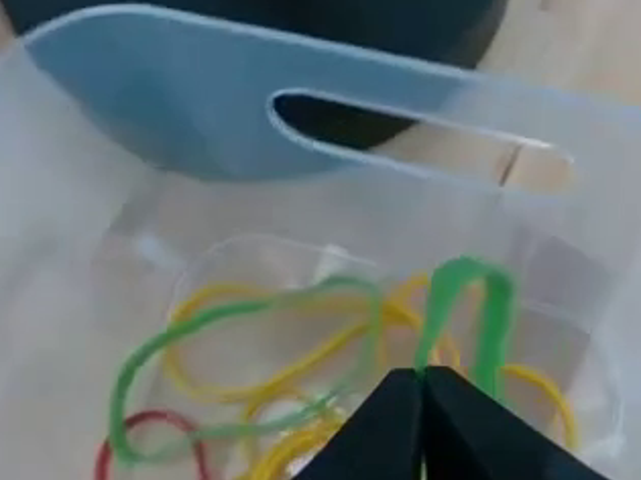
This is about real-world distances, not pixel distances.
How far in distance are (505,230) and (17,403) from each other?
0.138 m

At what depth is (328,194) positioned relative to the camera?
18.5cm

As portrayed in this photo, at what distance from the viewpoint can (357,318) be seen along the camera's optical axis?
0.170 m

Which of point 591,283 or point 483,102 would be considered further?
point 591,283

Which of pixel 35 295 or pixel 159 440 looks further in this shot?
pixel 35 295

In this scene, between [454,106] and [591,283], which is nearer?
[454,106]

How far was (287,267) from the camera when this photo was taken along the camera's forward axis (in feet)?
0.588

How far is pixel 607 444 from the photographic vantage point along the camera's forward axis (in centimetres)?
15.3

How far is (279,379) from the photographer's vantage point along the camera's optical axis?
16.4 centimetres

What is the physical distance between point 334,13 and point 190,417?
4.32 inches

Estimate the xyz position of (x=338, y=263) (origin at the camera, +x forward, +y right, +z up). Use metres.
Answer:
(0.178, 0.005, -0.006)

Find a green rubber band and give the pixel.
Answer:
[464,302]

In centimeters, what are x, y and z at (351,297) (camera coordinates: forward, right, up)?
(17.3, 0.8, -1.5)

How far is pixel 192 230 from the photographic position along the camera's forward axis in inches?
7.36

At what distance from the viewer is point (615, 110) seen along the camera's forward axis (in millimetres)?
95

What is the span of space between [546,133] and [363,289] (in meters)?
0.080

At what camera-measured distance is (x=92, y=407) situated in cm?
17.5

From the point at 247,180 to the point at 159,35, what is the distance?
0.244 feet
